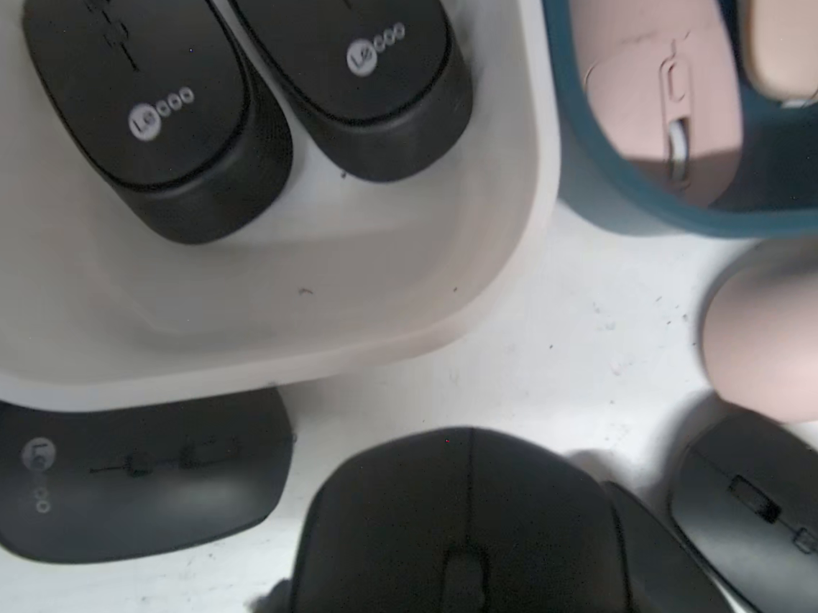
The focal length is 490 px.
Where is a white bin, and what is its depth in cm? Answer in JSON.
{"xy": [21, 278], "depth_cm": 13.4}
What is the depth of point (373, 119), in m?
0.150
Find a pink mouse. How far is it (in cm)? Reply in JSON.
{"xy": [653, 47], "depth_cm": 15.0}
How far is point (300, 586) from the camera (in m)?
0.073
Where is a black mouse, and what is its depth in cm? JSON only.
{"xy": [164, 105], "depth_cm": 14.2}
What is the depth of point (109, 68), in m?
0.144
